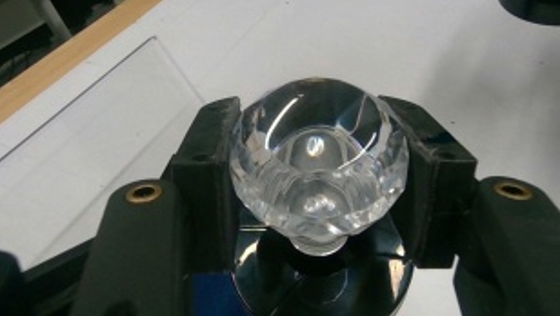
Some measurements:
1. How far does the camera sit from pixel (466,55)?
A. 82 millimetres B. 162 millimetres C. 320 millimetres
C.
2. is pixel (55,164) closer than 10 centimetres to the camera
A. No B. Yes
A.
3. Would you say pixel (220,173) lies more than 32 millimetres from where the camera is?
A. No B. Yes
B.
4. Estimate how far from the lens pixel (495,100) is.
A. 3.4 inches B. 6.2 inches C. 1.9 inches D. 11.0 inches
D.
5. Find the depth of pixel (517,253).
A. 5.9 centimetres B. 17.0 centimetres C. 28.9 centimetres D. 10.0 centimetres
A.
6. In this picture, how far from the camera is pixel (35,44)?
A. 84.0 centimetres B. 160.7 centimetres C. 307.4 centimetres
B.
